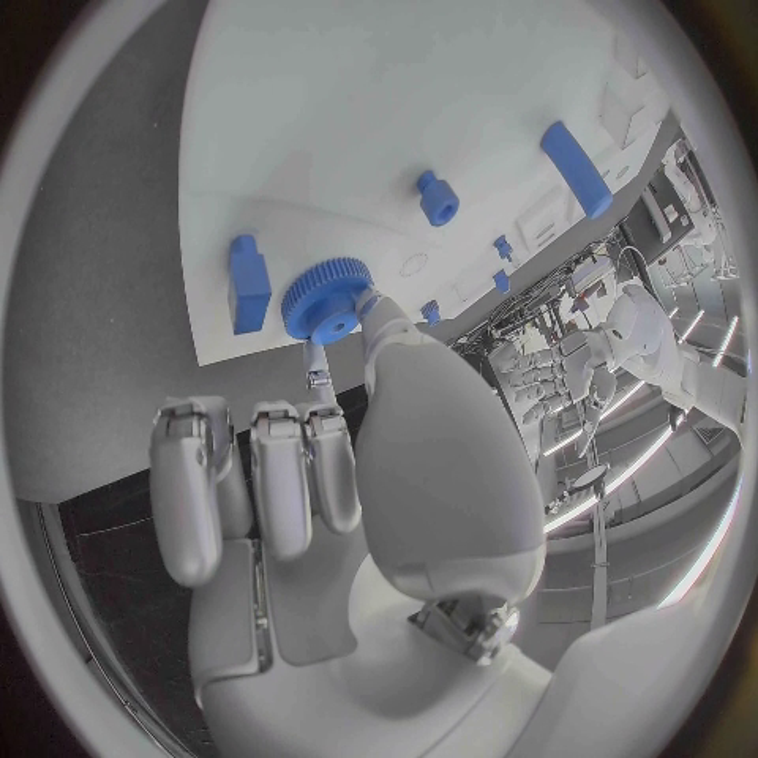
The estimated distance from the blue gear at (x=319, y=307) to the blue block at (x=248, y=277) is 6cm.
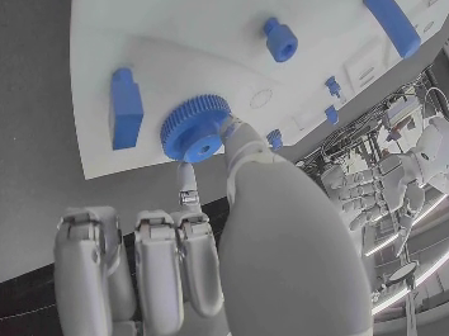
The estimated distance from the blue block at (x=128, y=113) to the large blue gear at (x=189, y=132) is 6cm.
